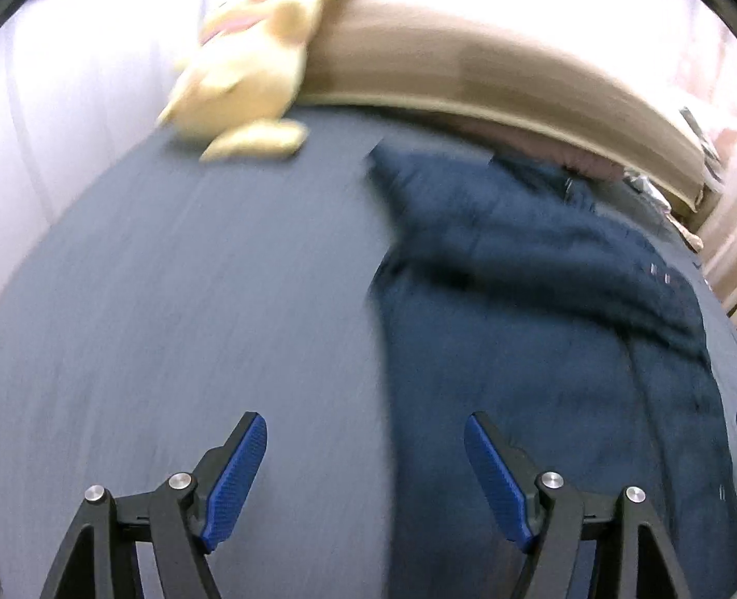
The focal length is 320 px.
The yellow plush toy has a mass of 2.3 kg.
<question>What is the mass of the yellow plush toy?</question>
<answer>2.3 kg</answer>
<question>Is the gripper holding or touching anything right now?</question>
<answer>No, nothing is held between its blue-padded fingers.</answer>
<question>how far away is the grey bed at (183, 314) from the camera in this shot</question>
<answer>The grey bed at (183, 314) appears at a camera distance of 19.2 cm.</answer>
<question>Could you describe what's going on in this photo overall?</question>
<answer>A gripper camera looks out over a bed with a plain blue-grey sheet. A dark navy garment or cloth lies partly folded on the right, and a yellow plush toy sits near the far end. Behind them is a curved, tan padded-looking shape, with pale curtain-like fabric at the right edge.</answer>
